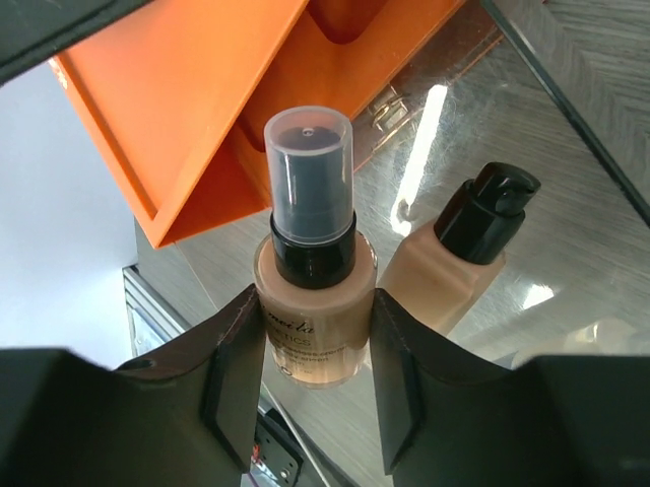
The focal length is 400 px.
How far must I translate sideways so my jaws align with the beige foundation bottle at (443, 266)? right 4.2 centimeters
